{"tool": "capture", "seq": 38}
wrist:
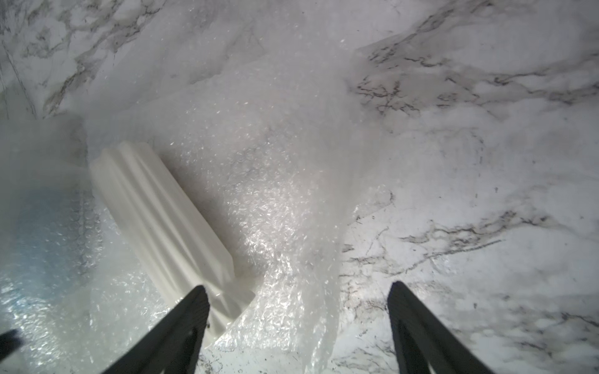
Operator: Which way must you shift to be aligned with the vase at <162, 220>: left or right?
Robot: left
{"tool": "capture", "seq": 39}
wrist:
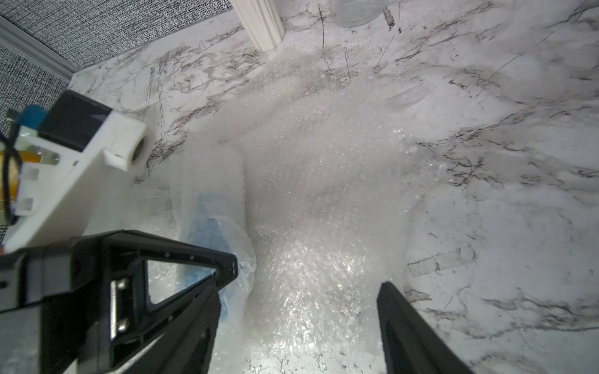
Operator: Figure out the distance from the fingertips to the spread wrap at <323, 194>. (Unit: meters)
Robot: 0.174 m away.
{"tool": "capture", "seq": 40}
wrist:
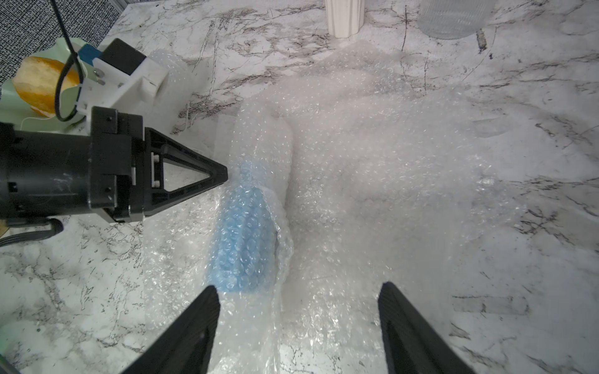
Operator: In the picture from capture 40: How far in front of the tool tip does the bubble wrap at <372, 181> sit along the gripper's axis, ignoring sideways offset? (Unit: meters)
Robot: Around 0.168 m forward.
